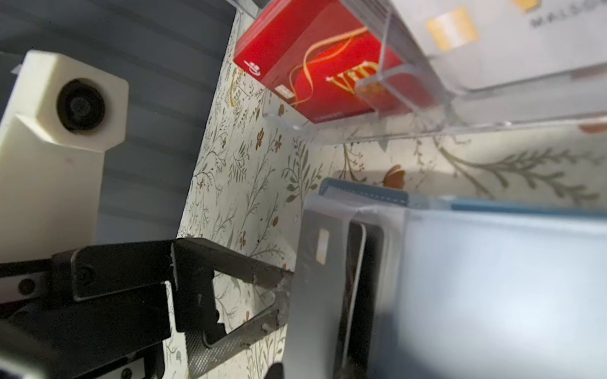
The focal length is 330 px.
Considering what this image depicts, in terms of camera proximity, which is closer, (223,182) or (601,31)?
(601,31)

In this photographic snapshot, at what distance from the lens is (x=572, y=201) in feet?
0.237

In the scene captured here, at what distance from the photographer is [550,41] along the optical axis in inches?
2.61

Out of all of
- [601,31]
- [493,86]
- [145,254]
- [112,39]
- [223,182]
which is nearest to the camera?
[601,31]

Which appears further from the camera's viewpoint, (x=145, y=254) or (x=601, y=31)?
(x=145, y=254)

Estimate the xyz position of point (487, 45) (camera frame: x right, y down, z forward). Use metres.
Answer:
(0.043, -0.031, 0.076)

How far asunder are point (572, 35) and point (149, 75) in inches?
23.05

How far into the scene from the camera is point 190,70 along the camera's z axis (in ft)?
1.870

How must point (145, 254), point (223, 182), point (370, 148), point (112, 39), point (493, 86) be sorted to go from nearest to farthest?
point (493, 86) < point (370, 148) < point (145, 254) < point (223, 182) < point (112, 39)

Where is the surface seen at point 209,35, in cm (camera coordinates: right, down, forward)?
(-15.7, -24.3, 57.4)

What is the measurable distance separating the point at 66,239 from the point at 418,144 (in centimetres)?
15.1

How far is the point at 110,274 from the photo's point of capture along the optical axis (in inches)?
5.93

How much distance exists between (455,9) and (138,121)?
56.5 centimetres

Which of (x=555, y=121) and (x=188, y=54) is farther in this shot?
(x=188, y=54)

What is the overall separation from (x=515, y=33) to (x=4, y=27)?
0.624 metres

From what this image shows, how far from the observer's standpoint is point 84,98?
0.471ft

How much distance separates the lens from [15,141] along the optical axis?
0.429ft

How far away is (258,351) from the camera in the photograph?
192 mm

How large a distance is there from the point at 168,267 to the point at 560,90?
176 millimetres

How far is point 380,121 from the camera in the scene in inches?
5.44

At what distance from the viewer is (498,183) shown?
0.289 ft

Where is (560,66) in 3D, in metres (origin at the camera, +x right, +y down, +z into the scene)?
(0.054, -0.024, 0.069)
